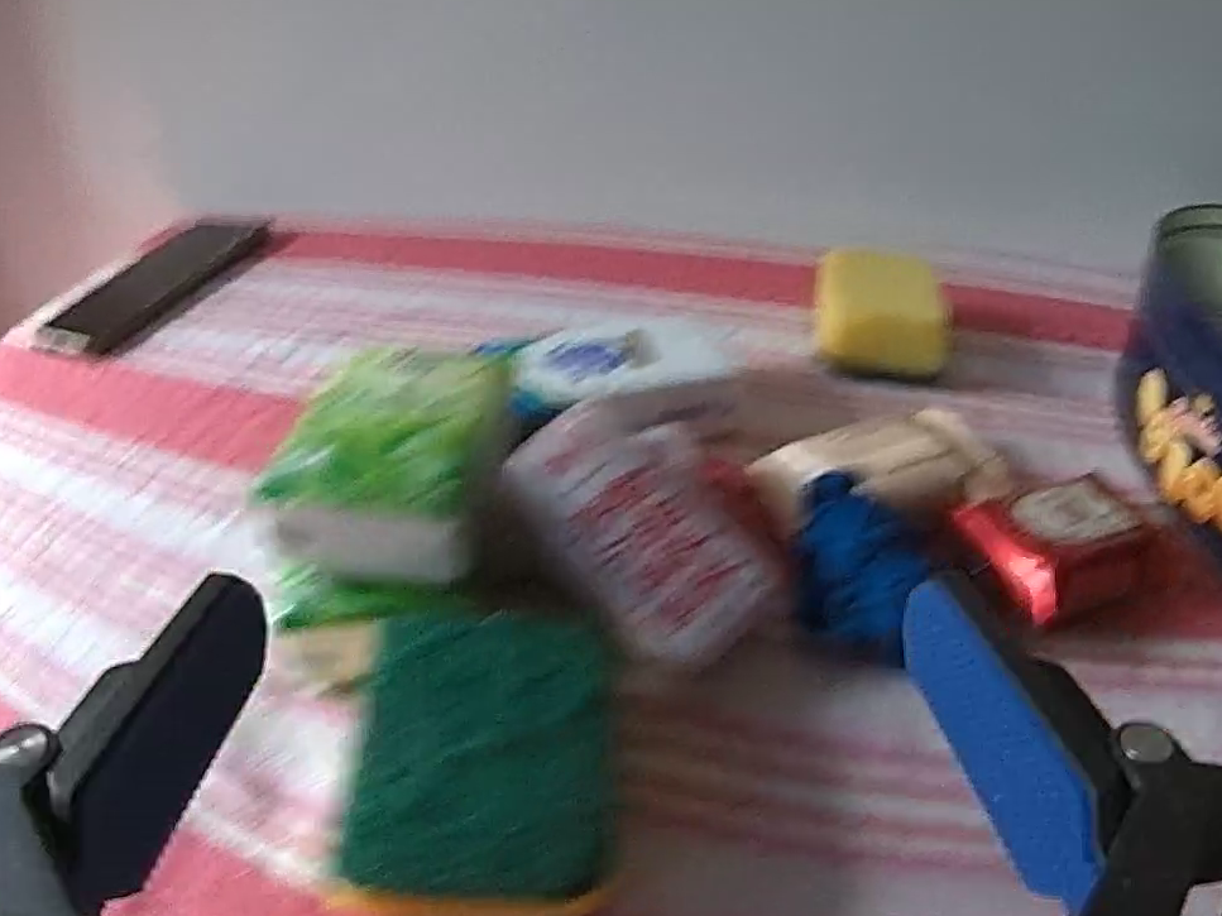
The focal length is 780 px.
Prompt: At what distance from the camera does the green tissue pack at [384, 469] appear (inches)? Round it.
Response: About 7 inches

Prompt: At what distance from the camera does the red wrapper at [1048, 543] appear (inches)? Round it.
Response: About 7 inches

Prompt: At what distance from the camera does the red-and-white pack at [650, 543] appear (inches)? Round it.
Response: About 7 inches

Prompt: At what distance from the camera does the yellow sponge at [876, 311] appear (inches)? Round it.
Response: About 11 inches

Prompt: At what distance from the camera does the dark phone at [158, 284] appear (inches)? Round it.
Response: About 15 inches

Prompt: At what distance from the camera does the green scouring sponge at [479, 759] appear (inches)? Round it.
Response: About 5 inches

